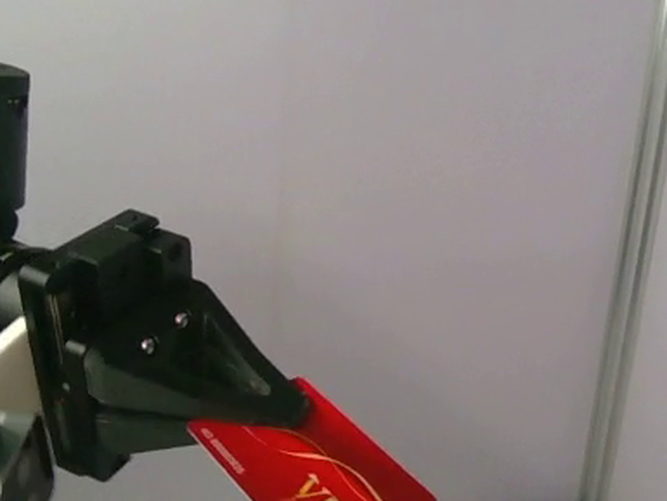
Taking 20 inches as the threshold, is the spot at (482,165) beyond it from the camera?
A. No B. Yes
B

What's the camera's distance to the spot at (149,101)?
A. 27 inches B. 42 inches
A

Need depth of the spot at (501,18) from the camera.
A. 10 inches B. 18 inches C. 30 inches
C

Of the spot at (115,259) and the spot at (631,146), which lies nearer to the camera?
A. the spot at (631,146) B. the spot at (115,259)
B

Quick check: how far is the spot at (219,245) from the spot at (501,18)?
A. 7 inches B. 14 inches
B

